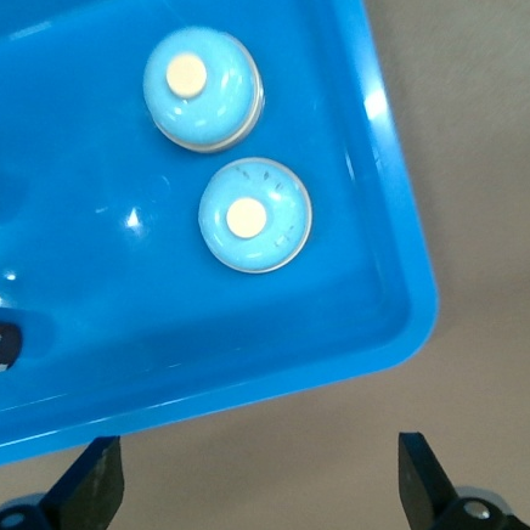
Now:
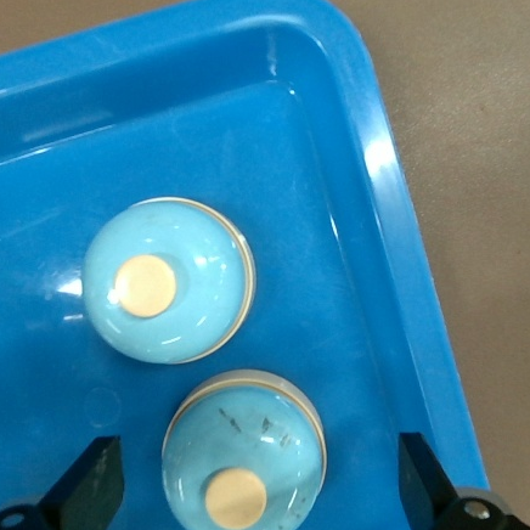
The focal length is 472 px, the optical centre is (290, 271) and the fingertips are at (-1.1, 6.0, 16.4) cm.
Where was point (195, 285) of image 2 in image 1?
[218, 82]
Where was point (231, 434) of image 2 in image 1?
[244, 180]
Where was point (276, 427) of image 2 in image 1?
[273, 178]
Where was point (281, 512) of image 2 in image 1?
[276, 232]
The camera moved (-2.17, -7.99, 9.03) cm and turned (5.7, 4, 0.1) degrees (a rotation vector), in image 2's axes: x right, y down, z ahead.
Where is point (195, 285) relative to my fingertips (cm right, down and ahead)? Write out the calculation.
In image 1: (218, 82)
Lens distortion: small
Without the rotation = (218, 82) rotated by (-5.7, -4, -0.1) degrees = (187, 133)
Shift in y = 133 − 285 = -152 px
Pixels from centre = 133 − 271 = -138 px
Depth = (focal length × move down − pixels from centre × move ahead) ÷ shift = (472 × (-7.99) − (-138) × 9.03) ÷ (-152) = (-3771.28 − (-1246.14)) ÷ (-152) = -2525.14 ÷ (-152) = 16.6 cm
Right of the camera = (x − centre x) × depth ÷ focal length = (195 − 290) × 16.6 ÷ 472 = -3.3 cm
Down from the camera = (y − centre y) × depth ÷ focal length = (285 − 271) × 16.6 ÷ 472 = 0.5 cm
From the fingertips = (right, down, depth) − fingertips = (-3.3, 0.5, 16.6) − (-1.1, 6.0, 16.4) = (-2.2, -5.5, 0.2) cm
Between the fingers? no
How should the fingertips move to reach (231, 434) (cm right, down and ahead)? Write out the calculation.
In image 1: (244, 180)
Lens distortion: small
Without the rotation = (244, 180) rotated by (-5.7, -4, -0.1) degrees = (211, 227)
Shift in y = 227 − 434 = -207 px
Pixels from centre = 227 − 271 = -44 px
Depth = (focal length × move down − pixels from centre × move ahead) ÷ shift = (472 × (-7.99) − (-44) × 9.03) ÷ (-207) = (-3771.28 − (-397.32)) ÷ (-207) = -3373.96 ÷ (-207) = 16.3 cm
Right of the camera = (x − centre x) × depth ÷ focal length = (231 − 290) × 16.3 ÷ 472 = -2.0 cm
Down from the camera = (y − centre y) × depth ÷ focal length = (434 − 271) × 16.3 ÷ 472 = 5.6 cm
From the fingertips = (right, down, depth) − fingertips = (-2.0, 5.6, 16.3) − (-1.1, 6.0, 16.4) = (-0.9, -0.4, -0.1) cm
Between the fingers? yes
